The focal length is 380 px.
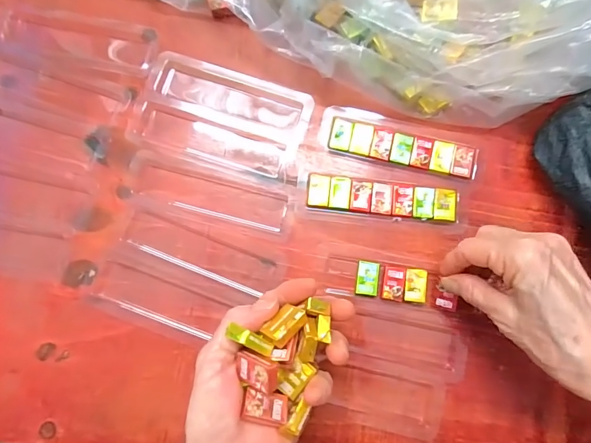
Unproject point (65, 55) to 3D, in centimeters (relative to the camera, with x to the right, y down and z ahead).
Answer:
(-20.5, -14.8, 34.8)

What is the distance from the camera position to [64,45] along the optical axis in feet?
1.142

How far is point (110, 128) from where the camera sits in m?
0.326

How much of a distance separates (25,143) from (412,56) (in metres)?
0.332

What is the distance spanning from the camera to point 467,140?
1.013 feet

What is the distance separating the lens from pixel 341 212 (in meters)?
0.304

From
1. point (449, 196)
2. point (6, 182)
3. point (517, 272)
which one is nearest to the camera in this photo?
point (517, 272)

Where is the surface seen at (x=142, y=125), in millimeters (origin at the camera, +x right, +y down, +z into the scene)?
(-129, -82, 327)

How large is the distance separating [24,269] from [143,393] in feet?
0.455

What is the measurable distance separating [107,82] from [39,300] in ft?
0.625

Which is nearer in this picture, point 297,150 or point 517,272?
point 517,272

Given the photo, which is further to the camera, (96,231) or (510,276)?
(96,231)

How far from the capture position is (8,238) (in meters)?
0.319

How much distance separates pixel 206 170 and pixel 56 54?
0.177 m

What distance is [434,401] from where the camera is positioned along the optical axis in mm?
278

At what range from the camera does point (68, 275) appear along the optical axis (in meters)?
0.310

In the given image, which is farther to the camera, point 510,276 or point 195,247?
point 195,247

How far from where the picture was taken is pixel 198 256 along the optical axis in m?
0.310

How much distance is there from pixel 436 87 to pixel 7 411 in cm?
42.2

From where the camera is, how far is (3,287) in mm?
316

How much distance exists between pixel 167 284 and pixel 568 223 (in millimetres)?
331

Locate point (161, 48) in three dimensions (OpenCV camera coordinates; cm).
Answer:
(-11.7, -15.3, 33.9)

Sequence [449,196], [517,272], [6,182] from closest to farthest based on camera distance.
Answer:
[517,272]
[449,196]
[6,182]
